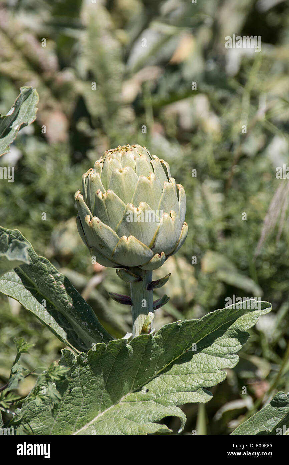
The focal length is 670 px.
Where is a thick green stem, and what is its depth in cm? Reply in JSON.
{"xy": [140, 299], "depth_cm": 58.8}
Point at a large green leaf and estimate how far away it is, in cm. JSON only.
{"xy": [144, 376], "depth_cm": 58.1}
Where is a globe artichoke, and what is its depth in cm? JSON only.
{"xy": [132, 218], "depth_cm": 54.7}
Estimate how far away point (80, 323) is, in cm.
60.0
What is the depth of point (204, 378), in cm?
56.2
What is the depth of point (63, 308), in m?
0.599
